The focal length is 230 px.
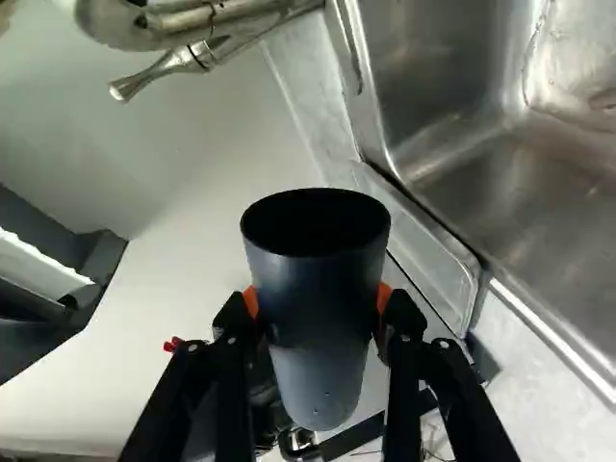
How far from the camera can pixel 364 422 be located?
0.370 m

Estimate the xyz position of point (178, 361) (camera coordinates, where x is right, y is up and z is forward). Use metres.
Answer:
(-0.067, -0.059, 0.112)

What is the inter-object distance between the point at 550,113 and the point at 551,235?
178mm

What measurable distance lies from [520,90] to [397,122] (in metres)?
0.167

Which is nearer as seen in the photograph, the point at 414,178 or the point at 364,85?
the point at 364,85

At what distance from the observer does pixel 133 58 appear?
32.1 cm

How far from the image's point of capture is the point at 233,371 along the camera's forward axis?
10.7cm

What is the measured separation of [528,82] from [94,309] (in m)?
0.713

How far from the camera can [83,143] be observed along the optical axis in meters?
0.363

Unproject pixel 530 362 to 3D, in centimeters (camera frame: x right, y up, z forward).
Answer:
(26.0, -14.8, 27.2)

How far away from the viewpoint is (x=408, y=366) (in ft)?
0.356

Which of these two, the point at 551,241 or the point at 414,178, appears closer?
the point at 551,241

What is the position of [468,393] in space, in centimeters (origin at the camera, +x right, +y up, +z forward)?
(6.4, -6.4, 9.5)

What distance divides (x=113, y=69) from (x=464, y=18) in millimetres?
475

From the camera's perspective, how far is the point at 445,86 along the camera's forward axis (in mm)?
316

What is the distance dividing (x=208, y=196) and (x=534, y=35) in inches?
22.00

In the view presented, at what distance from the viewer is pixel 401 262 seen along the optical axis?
20.79 inches

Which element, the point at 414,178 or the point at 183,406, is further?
the point at 414,178

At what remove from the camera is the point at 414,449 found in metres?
0.078

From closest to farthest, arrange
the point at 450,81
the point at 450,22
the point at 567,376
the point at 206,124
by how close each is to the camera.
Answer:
the point at 567,376
the point at 450,22
the point at 450,81
the point at 206,124

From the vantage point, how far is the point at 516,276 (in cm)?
23.2

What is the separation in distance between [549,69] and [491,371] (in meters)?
0.466

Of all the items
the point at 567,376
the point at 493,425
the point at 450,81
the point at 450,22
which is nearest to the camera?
the point at 493,425
